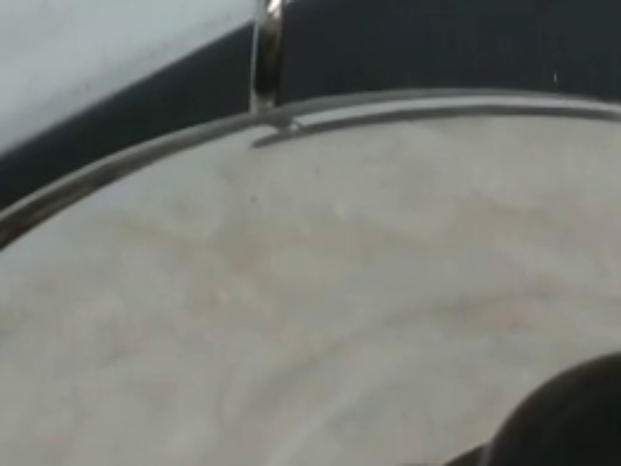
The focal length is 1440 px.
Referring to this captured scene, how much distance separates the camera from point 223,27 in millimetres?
485

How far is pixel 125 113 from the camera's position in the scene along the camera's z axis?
46.2cm

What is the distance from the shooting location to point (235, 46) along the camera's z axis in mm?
483

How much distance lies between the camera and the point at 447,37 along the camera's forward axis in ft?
1.60

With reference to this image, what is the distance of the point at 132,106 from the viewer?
46.5cm

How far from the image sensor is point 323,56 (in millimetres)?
483

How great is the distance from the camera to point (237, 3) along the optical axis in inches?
18.96
